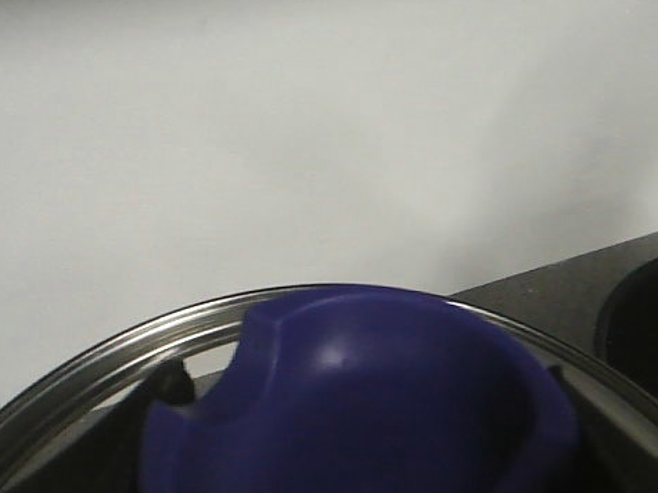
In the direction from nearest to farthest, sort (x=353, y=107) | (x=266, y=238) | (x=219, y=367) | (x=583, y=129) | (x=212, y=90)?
(x=219, y=367) < (x=212, y=90) < (x=353, y=107) < (x=266, y=238) < (x=583, y=129)

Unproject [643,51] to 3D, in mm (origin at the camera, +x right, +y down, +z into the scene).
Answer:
(213, -132, 452)

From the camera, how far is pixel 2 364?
42.6cm

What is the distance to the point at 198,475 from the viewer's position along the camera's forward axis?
0.321ft

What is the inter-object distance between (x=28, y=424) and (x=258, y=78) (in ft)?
0.859

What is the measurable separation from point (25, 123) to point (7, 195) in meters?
0.042

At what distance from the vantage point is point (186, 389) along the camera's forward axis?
0.355 feet

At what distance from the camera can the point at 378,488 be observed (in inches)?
4.25

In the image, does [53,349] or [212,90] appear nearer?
[212,90]

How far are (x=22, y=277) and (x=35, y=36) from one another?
0.454 ft

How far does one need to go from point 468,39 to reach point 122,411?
0.364 m

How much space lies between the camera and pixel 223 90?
0.379 meters

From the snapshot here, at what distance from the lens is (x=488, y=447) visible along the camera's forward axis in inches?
4.30

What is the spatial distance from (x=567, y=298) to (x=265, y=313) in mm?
433

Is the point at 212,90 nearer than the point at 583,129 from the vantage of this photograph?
Yes

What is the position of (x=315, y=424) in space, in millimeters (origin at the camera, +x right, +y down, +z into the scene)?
(-2, 29, 112)

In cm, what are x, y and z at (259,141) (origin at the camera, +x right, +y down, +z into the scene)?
(-4.1, -6.2, 40.2)

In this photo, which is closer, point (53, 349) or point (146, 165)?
point (146, 165)

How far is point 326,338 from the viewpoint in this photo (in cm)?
11.9

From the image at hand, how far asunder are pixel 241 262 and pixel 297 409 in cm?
33.5

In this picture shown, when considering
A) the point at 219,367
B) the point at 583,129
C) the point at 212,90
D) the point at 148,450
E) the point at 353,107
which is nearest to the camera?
the point at 148,450

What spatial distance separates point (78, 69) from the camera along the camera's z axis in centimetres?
35.1

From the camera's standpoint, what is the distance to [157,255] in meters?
0.420
